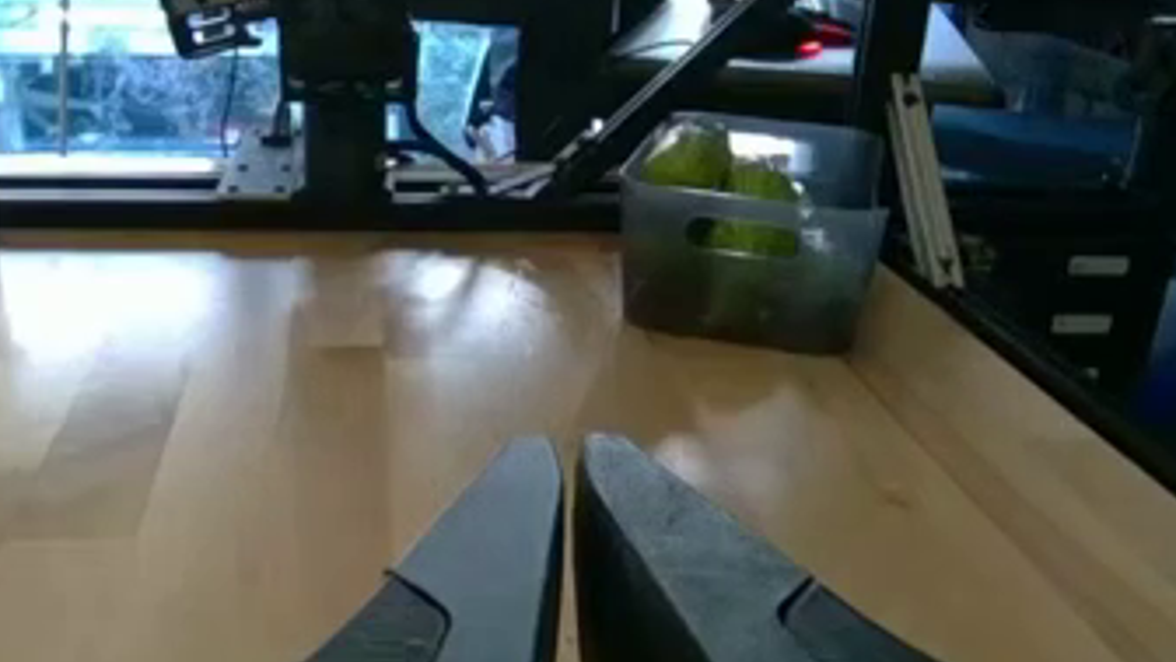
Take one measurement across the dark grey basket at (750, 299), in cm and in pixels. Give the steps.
Actual size ~ 13.2 cm
Edges: (623, 219), (880, 246)
Size in pixels = sqrt((880 - 623)**2 + (246 - 219)**2) = 258 px
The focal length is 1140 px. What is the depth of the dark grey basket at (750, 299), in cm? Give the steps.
Depth = focal length * actual size / size in pixels = 1140 * 13.2 / 258 = 58.3 cm
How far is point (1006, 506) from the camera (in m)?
0.467
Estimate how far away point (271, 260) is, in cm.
70.9
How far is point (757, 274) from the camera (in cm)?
59.4
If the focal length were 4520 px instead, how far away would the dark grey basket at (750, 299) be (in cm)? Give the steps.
Depth = focal length * actual size / size in pixels = 4520 * 13.2 / 258 = 231.3 cm
